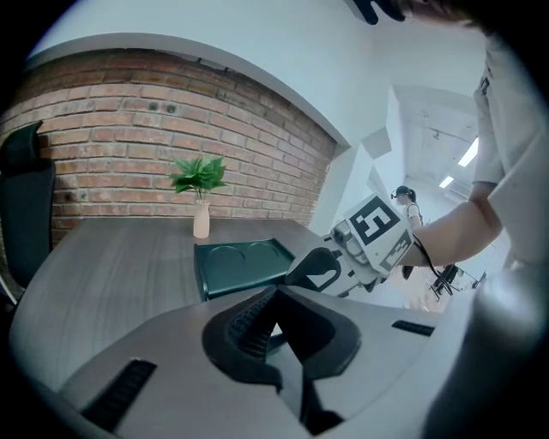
Question: What depth would a depth sensor at the camera report for the plant in inches?
Answer: 16.4

Question: Where along the depth axis is the point at (322, 233), counting from the camera in inches?
Answer: 41.2

Question: What's farther from the viewpoint: the point at (332, 135) or the point at (387, 207)?
Answer: point at (332, 135)

